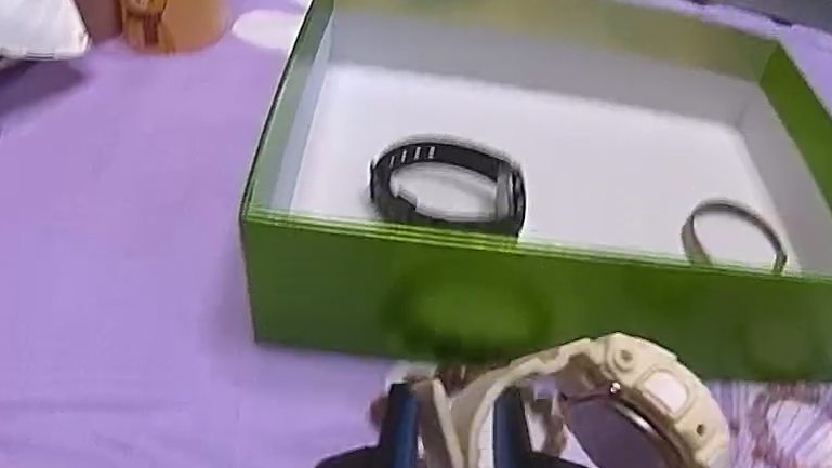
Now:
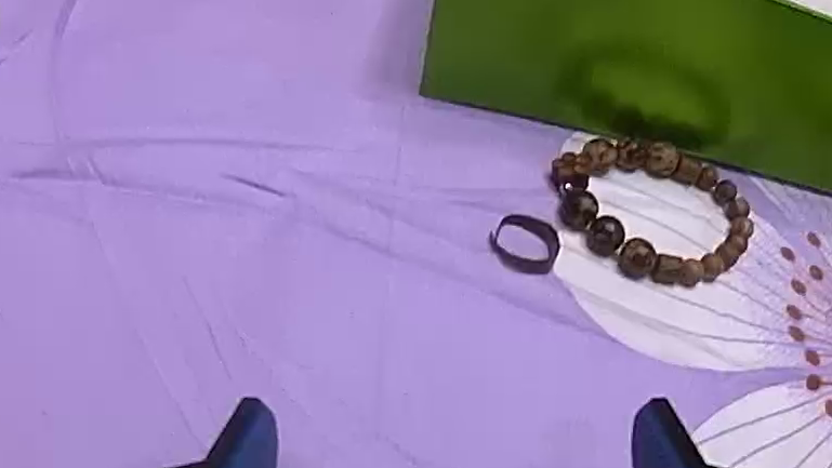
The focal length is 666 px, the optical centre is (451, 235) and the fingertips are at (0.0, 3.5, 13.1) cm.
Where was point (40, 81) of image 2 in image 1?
out of view
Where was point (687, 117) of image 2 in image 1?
[506, 330]
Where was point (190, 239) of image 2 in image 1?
out of view
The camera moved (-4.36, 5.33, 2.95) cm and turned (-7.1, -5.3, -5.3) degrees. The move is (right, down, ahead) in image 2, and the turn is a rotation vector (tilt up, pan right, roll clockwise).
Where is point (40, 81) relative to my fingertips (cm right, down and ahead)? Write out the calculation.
Match in image 1: out of view, so can't triangulate
Depth by eye ≈ 20.7 cm
Right of the camera ≈ -15.1 cm
Down from the camera ≈ -5.7 cm
Offset = (right, down, depth) - fingertips = (-15.1, -5.7, 20.7) - (0.0, 3.5, 13.1) = (-15.1, -9.2, 7.6) cm
Would the fingertips close on that exact spot? no
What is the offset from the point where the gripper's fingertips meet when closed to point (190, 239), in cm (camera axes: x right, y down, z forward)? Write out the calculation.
Match in image 1: out of view, so can't triangulate
Depth by eye ≈ 18.1 cm
Right of the camera ≈ -7.5 cm
Down from the camera ≈ 0.1 cm
Offset = (right, down, depth) - fingertips = (-7.5, 0.1, 18.1) - (0.0, 3.5, 13.1) = (-7.5, -3.4, 5.0) cm
Would the fingertips close on that exact spot? no
